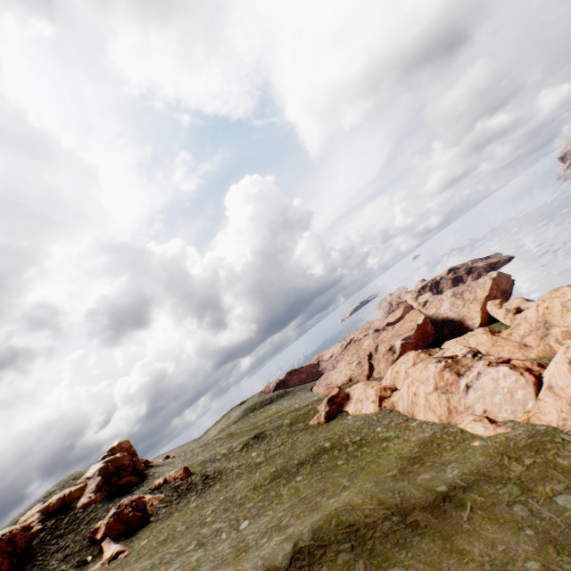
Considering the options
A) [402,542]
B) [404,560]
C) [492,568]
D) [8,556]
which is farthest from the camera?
[8,556]

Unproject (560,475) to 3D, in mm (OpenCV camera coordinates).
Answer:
(16781, 11559, 17406)

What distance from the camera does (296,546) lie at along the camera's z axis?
17.2 metres

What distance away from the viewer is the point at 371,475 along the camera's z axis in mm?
25469

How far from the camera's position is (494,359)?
32969mm

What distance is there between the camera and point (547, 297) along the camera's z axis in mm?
46906

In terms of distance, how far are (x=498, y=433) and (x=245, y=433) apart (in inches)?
1988

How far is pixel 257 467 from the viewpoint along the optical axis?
40500 mm

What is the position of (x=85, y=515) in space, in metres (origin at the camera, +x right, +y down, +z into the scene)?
(-26.29, 30.15, 37.47)

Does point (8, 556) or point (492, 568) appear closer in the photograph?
point (492, 568)

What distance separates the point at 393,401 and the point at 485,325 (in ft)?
146

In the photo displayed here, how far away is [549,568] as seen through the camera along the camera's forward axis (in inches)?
473

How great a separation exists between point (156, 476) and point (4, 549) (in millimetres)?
17280

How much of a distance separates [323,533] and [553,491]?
13.5m

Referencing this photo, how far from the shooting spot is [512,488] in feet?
57.4

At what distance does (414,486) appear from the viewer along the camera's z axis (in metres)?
20.8

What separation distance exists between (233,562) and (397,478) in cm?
1342

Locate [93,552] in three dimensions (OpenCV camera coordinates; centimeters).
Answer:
(-2148, 2985, 3189)

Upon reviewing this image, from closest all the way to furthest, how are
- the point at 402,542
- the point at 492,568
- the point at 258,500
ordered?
the point at 492,568
the point at 402,542
the point at 258,500

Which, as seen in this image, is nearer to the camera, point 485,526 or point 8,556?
point 485,526

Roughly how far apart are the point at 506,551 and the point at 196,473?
40720 mm

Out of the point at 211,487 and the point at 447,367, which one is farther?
the point at 211,487

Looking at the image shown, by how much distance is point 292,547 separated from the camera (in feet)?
56.4
